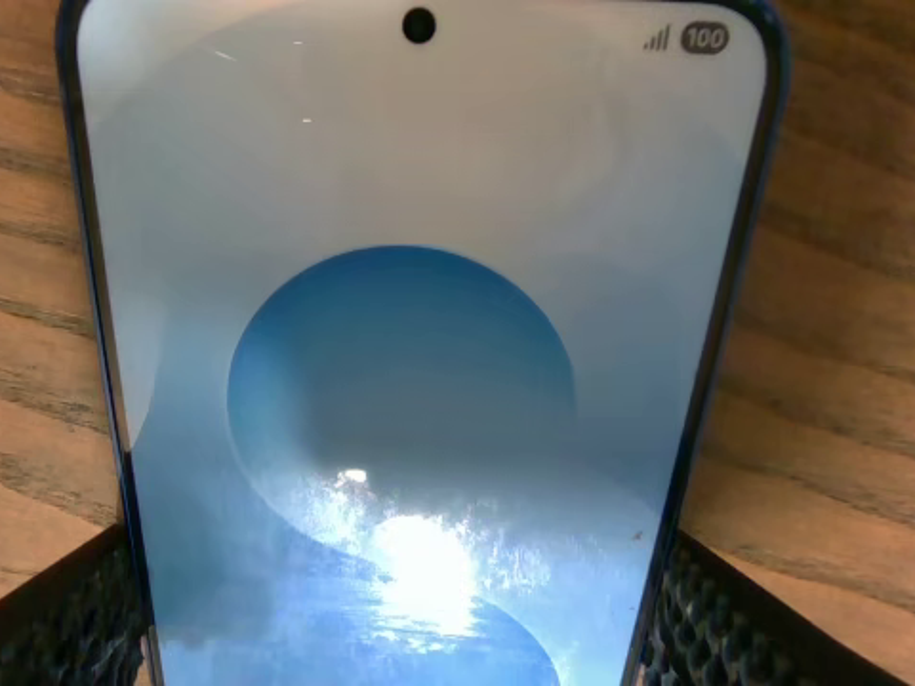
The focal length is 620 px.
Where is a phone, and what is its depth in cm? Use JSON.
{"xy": [418, 193], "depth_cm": 6.9}
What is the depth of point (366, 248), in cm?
7.2
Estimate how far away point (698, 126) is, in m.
0.066
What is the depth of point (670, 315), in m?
0.074
